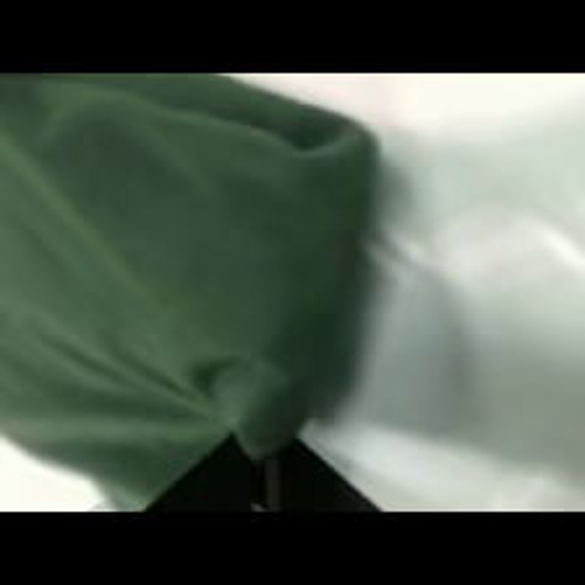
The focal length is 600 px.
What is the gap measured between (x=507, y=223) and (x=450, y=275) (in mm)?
18

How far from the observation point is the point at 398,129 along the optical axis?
115 millimetres

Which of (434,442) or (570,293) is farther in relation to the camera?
(434,442)

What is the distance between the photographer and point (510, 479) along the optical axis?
140mm

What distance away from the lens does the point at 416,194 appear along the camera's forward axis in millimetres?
119

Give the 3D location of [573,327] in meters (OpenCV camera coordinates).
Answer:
(0.059, 0.001, 0.111)

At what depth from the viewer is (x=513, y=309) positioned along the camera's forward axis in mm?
117

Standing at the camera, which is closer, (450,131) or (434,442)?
(450,131)

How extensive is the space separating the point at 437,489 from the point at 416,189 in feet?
0.271

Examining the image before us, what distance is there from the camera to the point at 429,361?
140 millimetres

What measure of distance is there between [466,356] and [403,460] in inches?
1.72

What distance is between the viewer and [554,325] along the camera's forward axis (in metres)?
0.113

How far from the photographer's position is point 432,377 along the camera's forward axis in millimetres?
142

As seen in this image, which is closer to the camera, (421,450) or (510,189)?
(510,189)

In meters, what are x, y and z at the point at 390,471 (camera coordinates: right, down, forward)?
(0.038, 0.041, 0.168)

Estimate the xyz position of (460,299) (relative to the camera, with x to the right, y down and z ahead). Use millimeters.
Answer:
(43, -5, 125)

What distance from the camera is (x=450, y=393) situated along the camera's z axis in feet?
0.460

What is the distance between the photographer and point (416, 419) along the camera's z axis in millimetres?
152

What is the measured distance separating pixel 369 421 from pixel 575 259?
7.5cm
